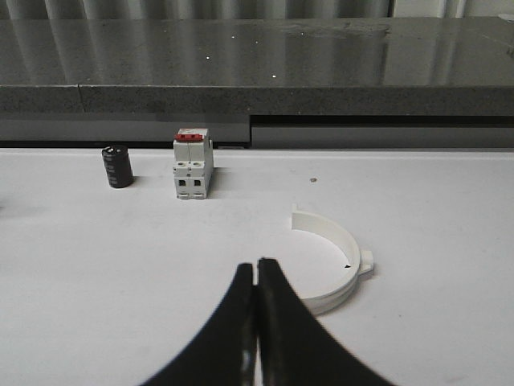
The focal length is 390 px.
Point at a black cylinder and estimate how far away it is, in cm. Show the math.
Pixel: (116, 161)
Opposite edges: (113, 146), (122, 186)
Size in the image = sqrt((122 - 113)^2 + (186 - 146)^2) = 41 px
Physical size ≈ 5.1 cm
Depth = focal length * physical size / size in the image = 390 * 5.1 / 41 = 48.5 cm
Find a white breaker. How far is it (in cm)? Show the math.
Pixel: (193, 166)
Opposite edges: (193, 129), (193, 197)
Size in the image = 197 - 129 = 68 px
Physical size ≈ 8.0 cm
Depth = focal length * physical size / size in the image = 390 * 8.0 / 68 = 45.9 cm
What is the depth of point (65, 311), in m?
0.328
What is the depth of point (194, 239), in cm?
40.6
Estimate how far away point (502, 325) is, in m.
0.309
